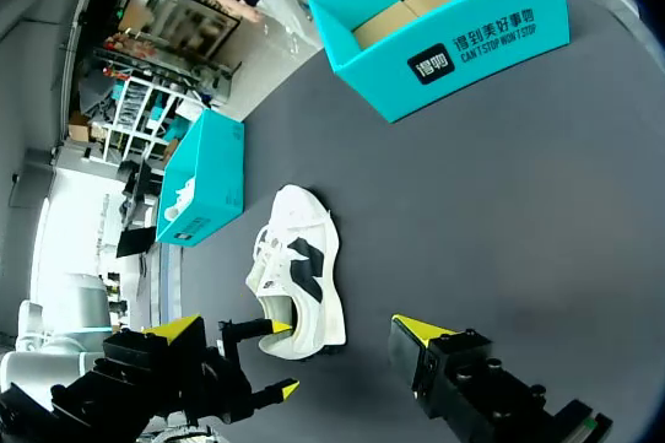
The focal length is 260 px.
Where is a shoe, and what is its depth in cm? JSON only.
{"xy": [295, 252], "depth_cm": 37.5}
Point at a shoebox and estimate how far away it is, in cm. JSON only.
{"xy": [210, 156], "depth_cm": 61.7}
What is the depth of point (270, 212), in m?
0.558
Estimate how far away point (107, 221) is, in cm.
343.9
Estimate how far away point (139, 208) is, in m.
3.342
